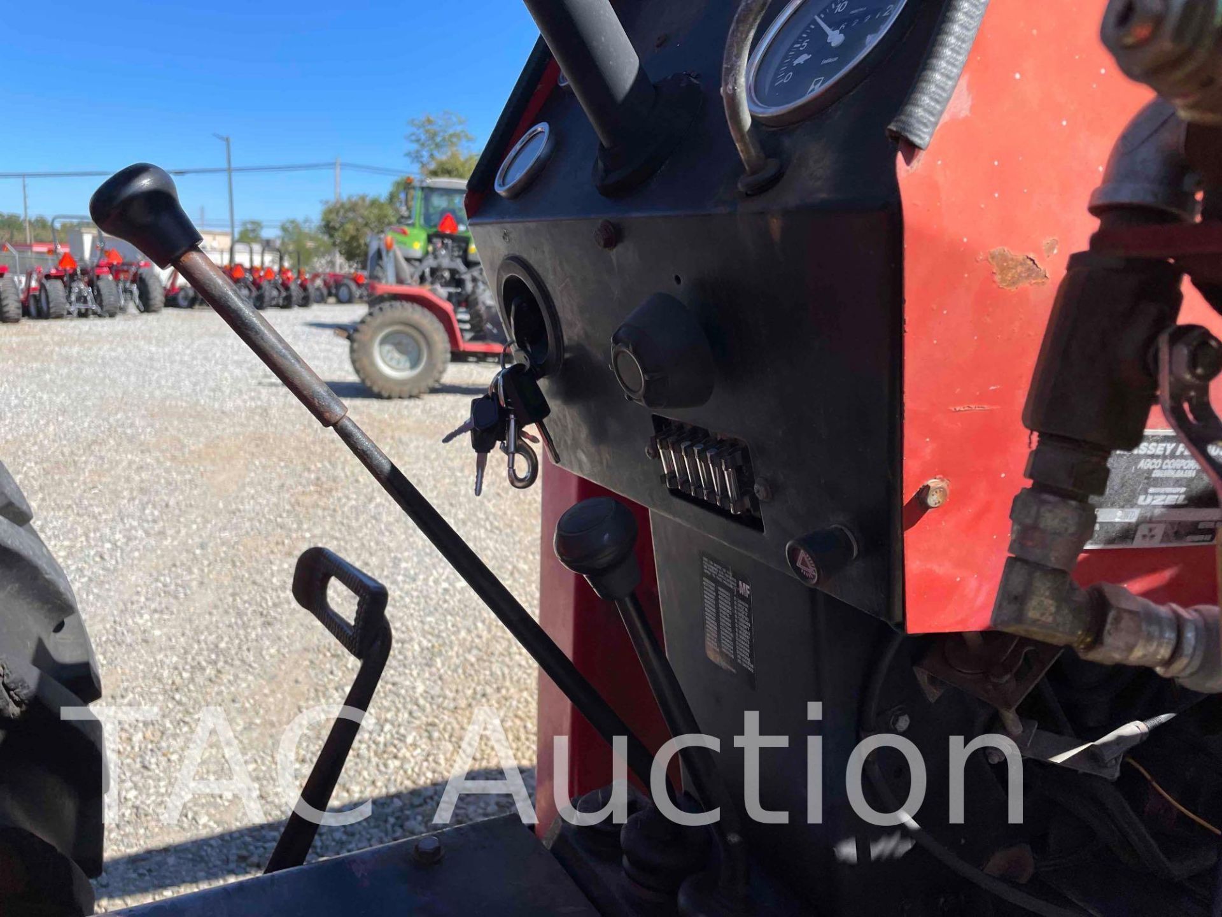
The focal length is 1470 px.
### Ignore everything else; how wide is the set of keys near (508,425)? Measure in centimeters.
Around 6.8cm, I'd say.

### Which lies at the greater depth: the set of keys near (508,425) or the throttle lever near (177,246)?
Farther: the set of keys

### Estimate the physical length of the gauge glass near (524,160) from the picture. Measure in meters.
It measures roughly 0.057m.

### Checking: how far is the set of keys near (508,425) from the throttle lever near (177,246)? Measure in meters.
My estimate is 0.248m.

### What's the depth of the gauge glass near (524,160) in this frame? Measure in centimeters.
Around 101.2cm.

